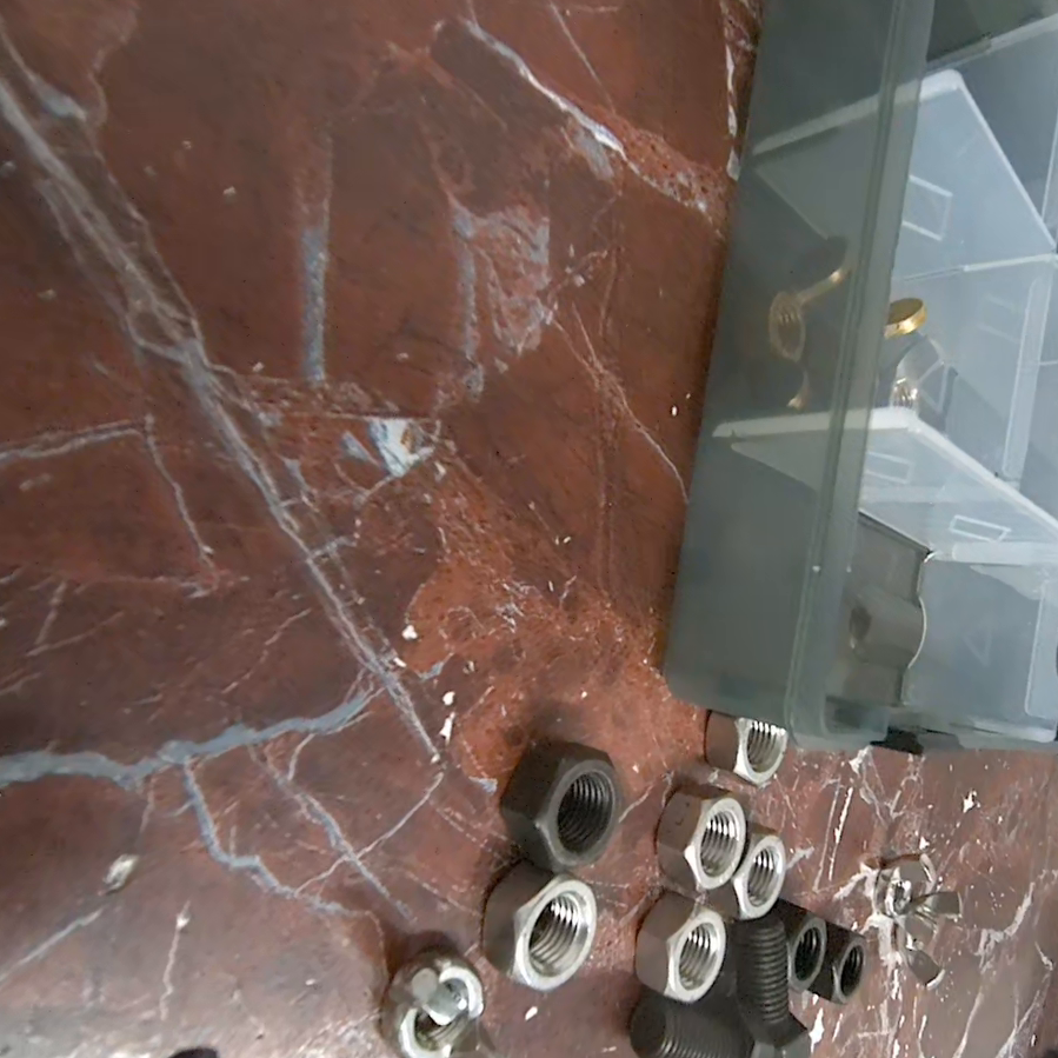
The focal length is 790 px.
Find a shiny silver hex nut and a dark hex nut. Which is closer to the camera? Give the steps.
Shiny silver hex nut: at (704, 819), depth ≈ 20.8 cm
Dark hex nut: at (563, 794), depth ≈ 16.8 cm
Depths: 16.8 < 20.8
Closer: dark hex nut
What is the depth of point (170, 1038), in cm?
12.9
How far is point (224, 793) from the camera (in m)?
0.130
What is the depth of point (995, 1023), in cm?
45.5
